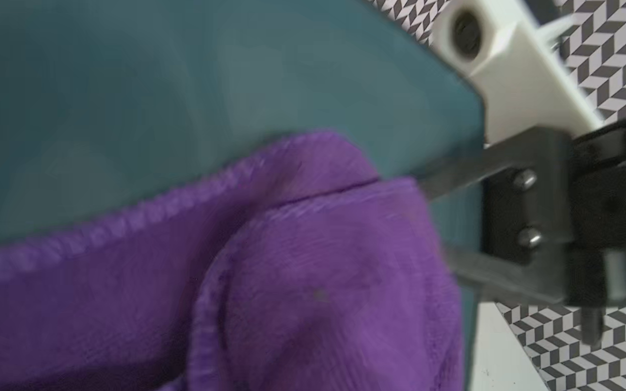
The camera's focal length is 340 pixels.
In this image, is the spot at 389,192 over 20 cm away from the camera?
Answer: nope
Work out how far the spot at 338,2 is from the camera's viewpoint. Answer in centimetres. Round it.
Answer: 11 cm.
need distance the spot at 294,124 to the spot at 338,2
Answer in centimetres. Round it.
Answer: It comes to 4 cm.
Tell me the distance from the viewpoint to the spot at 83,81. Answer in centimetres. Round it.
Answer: That's 7 cm.
